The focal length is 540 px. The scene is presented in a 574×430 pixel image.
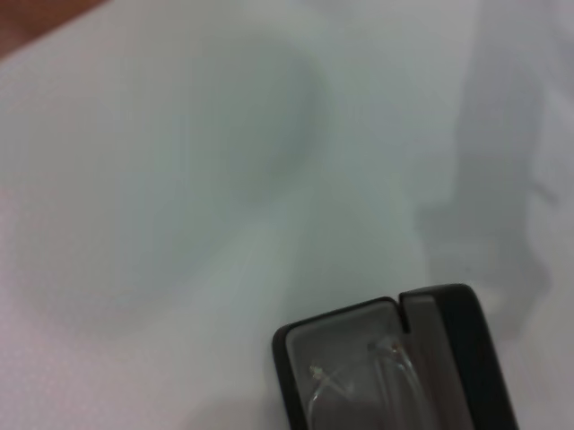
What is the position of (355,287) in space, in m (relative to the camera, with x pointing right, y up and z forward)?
(0.033, -0.037, 0.282)

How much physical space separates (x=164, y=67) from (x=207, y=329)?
0.13 m

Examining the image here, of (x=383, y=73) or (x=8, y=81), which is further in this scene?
(x=383, y=73)

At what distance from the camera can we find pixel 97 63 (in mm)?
251

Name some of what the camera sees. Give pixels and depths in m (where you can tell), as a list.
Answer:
- case (453, 350): 0.208 m
- glasses (359, 381)

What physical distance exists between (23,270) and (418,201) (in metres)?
0.21

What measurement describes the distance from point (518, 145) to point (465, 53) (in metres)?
0.07

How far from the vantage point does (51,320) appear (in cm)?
21.8

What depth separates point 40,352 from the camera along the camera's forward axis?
0.21 m

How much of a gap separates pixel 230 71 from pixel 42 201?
0.11 m

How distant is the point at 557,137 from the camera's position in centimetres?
38.2

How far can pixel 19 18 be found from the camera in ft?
0.79

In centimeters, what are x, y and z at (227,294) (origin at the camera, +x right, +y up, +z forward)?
(-3.0, -3.6, 25.2)

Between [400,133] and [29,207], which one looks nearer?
[29,207]

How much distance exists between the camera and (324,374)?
24.9 centimetres

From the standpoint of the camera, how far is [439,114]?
33.9cm

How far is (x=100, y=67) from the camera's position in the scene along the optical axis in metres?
0.25
